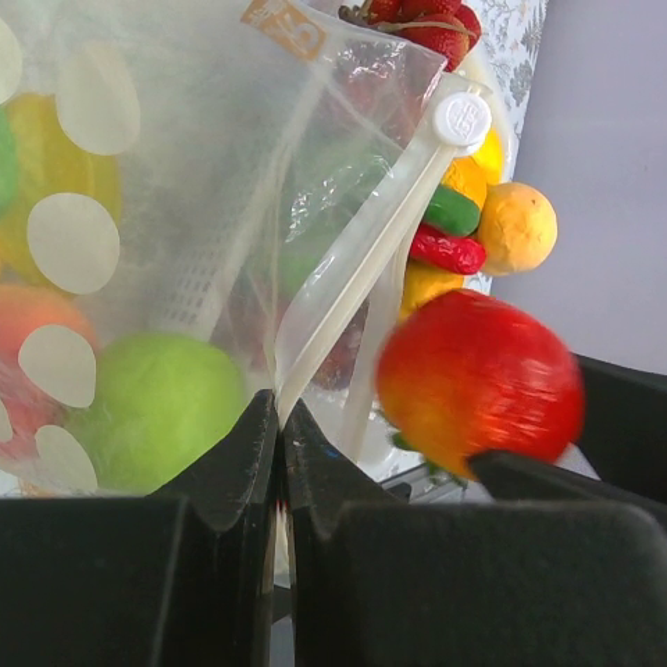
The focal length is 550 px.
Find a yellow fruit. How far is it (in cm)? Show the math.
Pixel: (516, 232)
Edge pixels: (516, 184), (516, 271)
Apparent span = 271 - 184 = 87 px
Physical span ≈ 7.0 cm
Depth = focal length * physical span / apparent span = 550 * 7.0 / 87 = 44.3 cm
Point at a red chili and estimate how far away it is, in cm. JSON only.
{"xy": [452, 253], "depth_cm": 40.7}
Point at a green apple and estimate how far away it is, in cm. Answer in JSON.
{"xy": [171, 392], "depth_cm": 16.4}
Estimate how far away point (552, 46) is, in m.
0.753
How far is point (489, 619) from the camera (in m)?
0.029
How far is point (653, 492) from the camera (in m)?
0.223
